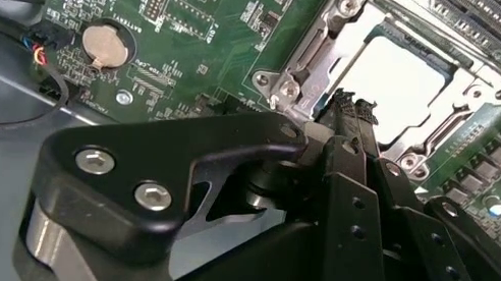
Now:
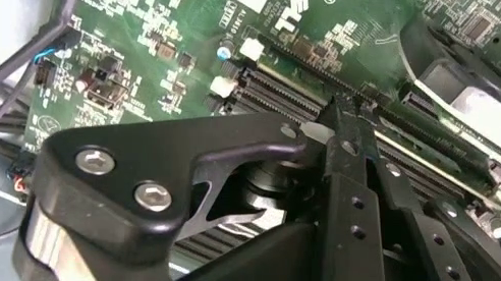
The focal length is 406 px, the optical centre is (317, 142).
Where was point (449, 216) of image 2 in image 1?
on the gripper
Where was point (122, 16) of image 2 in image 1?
out of view
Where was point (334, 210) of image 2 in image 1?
on the gripper
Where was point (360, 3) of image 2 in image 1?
out of view
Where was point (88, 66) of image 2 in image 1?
out of view
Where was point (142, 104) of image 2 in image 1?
out of view
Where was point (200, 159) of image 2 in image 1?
on the gripper
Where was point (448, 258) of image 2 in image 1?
on the gripper
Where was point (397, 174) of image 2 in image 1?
on the gripper
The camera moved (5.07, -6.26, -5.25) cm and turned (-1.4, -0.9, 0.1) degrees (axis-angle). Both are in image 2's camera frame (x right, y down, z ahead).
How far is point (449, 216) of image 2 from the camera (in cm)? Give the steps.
In image 1: it moves with the camera, so can't triangulate
Estimated depth ≈ 11.3 cm
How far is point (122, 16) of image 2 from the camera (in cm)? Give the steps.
In image 1: out of view, so can't triangulate
Estimated depth ≈ 17.9 cm
